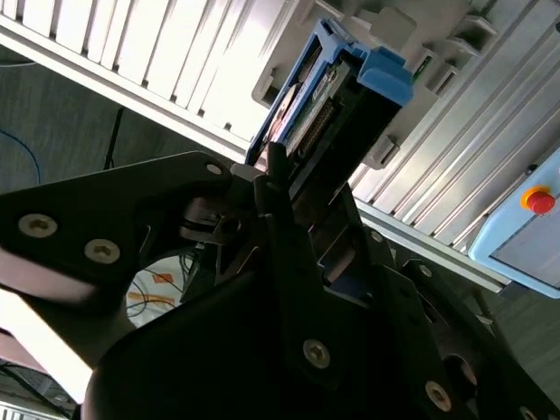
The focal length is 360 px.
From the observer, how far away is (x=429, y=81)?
0.433m

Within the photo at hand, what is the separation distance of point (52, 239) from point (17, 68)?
1577mm

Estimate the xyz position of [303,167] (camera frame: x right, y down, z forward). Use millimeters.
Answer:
(9, -16, 135)

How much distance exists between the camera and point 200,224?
0.344 ft

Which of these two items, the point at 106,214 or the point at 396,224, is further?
the point at 396,224

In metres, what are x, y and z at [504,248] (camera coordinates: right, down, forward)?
(0.333, 0.057, 0.528)

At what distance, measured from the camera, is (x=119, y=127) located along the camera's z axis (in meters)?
1.352

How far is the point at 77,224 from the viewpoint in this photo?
0.073 m

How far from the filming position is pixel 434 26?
40.5 cm

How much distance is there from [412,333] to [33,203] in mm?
88

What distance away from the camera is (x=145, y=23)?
16.62 inches

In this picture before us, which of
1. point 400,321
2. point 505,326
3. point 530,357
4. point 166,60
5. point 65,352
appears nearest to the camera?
point 65,352

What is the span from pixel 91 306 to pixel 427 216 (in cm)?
54.7

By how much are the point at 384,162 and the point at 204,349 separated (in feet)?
1.454

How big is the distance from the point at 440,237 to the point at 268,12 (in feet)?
1.356

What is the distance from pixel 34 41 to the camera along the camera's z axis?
0.436 metres

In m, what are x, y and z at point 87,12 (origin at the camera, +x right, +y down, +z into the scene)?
(-0.229, -0.235, 0.418)

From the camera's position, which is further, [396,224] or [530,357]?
[530,357]

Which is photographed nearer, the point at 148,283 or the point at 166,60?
the point at 166,60

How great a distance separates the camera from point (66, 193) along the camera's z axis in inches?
3.09

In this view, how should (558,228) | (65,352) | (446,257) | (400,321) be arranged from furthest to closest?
(446,257), (558,228), (400,321), (65,352)

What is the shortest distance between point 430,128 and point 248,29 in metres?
0.266

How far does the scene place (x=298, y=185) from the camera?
0.132 m
